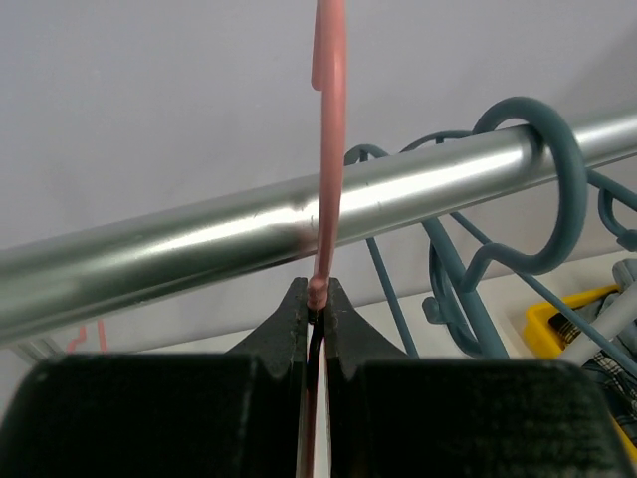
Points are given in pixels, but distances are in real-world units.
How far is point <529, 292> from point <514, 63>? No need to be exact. 47 cm
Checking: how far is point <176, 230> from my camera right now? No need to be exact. 9 cm
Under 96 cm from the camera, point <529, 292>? Yes
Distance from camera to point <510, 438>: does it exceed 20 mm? Yes
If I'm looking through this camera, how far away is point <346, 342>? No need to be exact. 9 cm
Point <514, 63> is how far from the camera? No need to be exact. 44 cm
